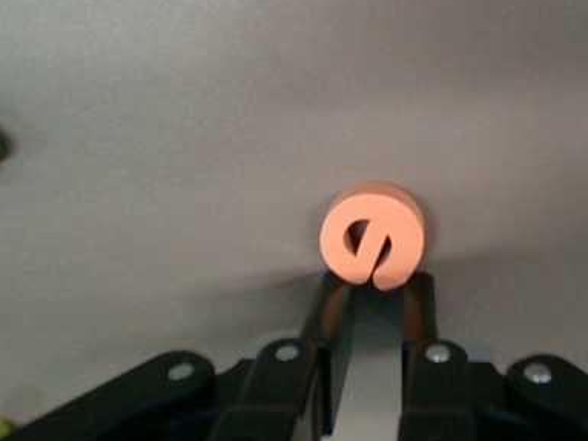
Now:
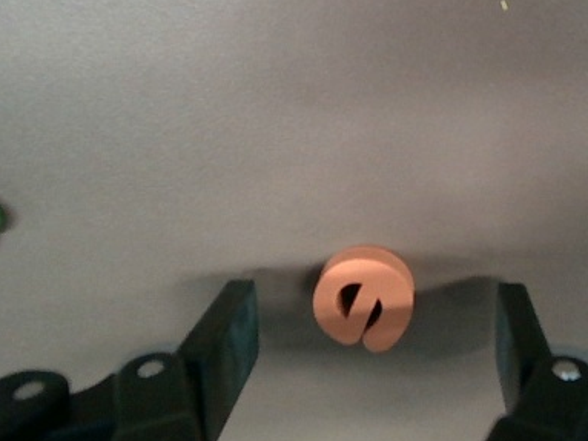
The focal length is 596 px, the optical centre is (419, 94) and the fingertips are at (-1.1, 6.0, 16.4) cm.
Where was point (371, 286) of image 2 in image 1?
[379, 222]
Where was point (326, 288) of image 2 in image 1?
[334, 223]
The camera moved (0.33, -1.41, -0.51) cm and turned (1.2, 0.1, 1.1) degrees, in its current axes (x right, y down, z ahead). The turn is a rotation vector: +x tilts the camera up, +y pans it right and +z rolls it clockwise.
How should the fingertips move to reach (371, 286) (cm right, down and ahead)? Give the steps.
In image 1: (379, 222)
Lens distortion: small
Without the rotation = (379, 222) rotated by (-1.2, -0.1, -1.1) degrees = (380, 236)
Parallax in y = 236 - 286 = -50 px
Pixels from centre = 236 - 94 = 142 px
Depth = (focal length * move down - pixels from centre * move ahead) / parallax = (596 * (-1.41) - 142 * (-0.51)) / (-50) = (-840.36 - (-72.42)) / (-50) = -767.94 / (-50) = 15.4 cm
Right of the camera = (x - centre x) * depth / focal length = (371 - 419) * 15.4 / 596 = -1.2 cm
Down from the camera = (y - centre y) * depth / focal length = (286 - 94) * 15.4 / 596 = 5.0 cm
Offset = (right, down, depth) - fingertips = (-1.2, 5.0, 15.4) - (-1.1, 6.0, 16.4) = (-0.1, -1.0, -1.0) cm
Between the fingers? maybe
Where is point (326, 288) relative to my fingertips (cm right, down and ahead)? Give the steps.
In image 1: (334, 223)
Lens distortion: small
Without the rotation = (334, 223) rotated by (-1.2, -0.1, -1.1) degrees = (335, 238)
Parallax in y = 238 - 288 = -50 px
Pixels from centre = 238 - 94 = 144 px
Depth = (focal length * move down - pixels from centre * move ahead) / parallax = (596 * (-1.41) - 144 * (-0.51)) / (-50) = (-840.36 - (-73.44)) / (-50) = -766.92 / (-50) = 15.3 cm
Right of the camera = (x - centre x) * depth / focal length = (326 - 419) * 15.3 / 596 = -2.4 cm
Down from the camera = (y - centre y) * depth / focal length = (288 - 94) * 15.3 / 596 = 5.0 cm
Offset = (right, down, depth) - fingertips = (-2.4, 5.0, 15.3) - (-1.1, 6.0, 16.4) = (-1.3, -1.0, -1.1) cm
Between the fingers? maybe
